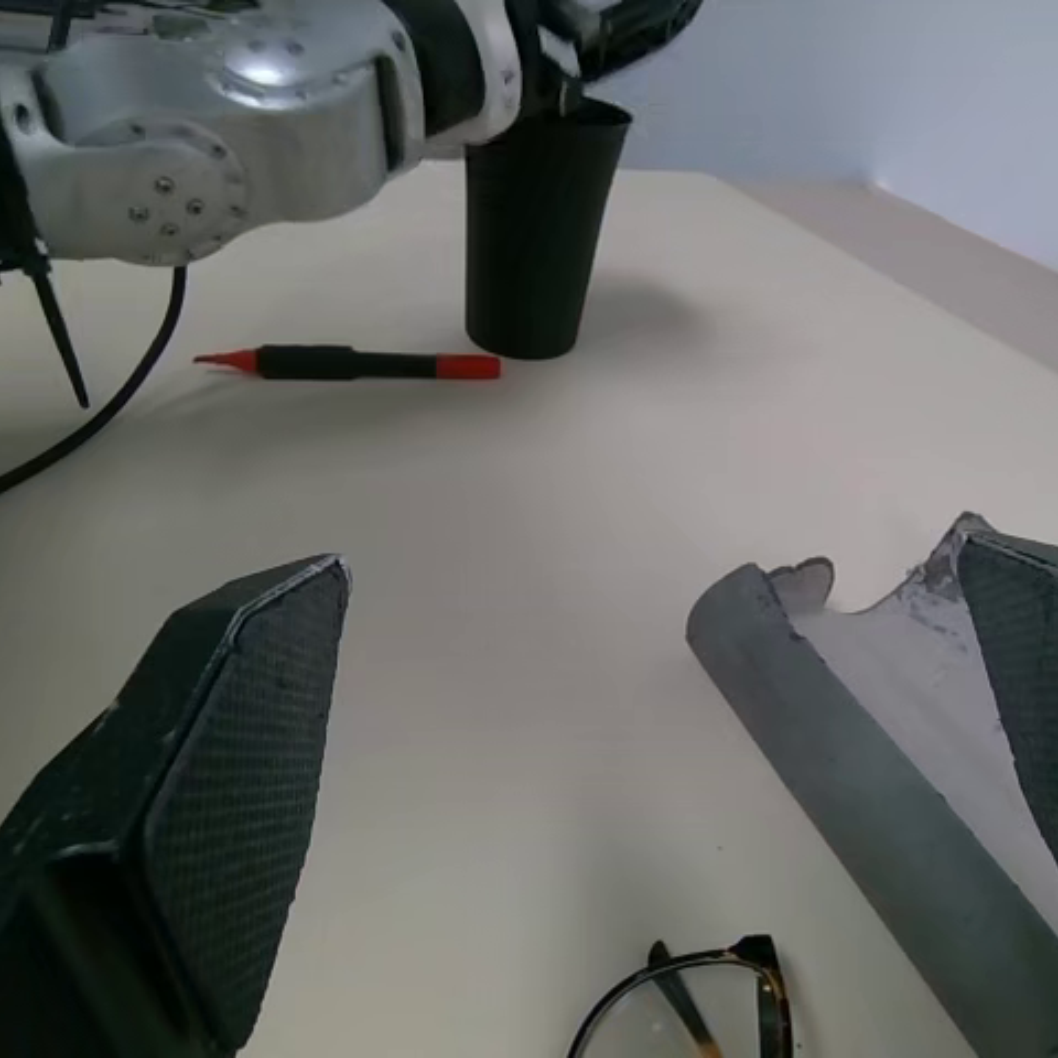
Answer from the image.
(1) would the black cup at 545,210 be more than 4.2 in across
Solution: no
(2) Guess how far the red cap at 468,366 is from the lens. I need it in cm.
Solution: 41.6
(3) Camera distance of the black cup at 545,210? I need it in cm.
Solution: 39.3
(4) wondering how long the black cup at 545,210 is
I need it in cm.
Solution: 11.5
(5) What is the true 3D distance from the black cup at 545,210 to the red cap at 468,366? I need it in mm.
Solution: 79
